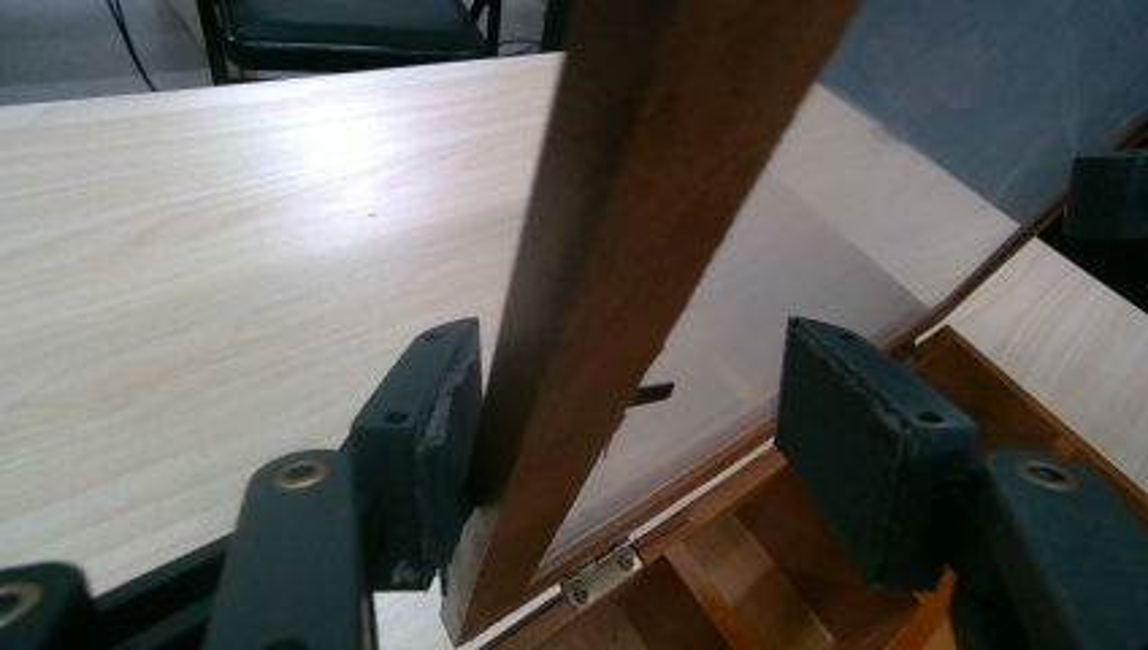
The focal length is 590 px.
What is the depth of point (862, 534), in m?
0.077
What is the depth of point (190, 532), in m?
0.187
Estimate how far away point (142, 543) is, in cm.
18.2
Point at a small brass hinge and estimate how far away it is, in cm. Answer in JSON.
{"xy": [607, 572], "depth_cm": 16.2}
